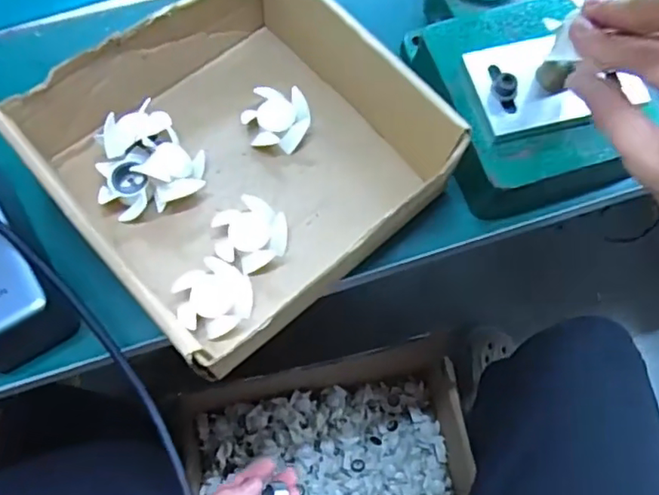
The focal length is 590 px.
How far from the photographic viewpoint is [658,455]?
0.512 meters

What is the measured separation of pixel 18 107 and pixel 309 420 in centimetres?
73.3

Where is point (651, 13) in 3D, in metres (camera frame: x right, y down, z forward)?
(0.151, -0.110, 0.279)

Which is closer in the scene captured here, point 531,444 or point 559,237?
point 531,444

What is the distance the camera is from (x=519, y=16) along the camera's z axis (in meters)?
0.390

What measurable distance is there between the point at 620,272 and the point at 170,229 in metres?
1.025

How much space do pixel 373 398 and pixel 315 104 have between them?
2.334 ft

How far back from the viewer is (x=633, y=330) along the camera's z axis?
1.151 m

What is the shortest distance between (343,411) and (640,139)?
77.3 cm

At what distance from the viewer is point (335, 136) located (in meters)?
0.397

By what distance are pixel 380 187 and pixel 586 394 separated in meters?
0.283

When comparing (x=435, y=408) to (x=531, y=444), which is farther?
(x=435, y=408)

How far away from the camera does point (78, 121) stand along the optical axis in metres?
0.375

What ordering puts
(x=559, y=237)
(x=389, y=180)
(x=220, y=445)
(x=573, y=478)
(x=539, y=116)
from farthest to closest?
(x=559, y=237)
(x=220, y=445)
(x=573, y=478)
(x=389, y=180)
(x=539, y=116)

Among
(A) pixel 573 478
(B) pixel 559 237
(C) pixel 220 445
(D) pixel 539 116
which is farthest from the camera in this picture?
(B) pixel 559 237

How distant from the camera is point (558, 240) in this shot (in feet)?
3.934

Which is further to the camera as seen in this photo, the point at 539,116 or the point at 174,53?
the point at 174,53

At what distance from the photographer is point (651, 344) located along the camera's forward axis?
1.140 meters

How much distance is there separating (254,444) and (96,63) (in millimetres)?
711

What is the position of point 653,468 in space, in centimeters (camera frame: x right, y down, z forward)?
(27.4, 18.7, 50.0)

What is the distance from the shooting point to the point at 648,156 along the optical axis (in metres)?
0.287

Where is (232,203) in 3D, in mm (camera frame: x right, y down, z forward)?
(-63, -28, 381)

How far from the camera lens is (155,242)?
1.219ft
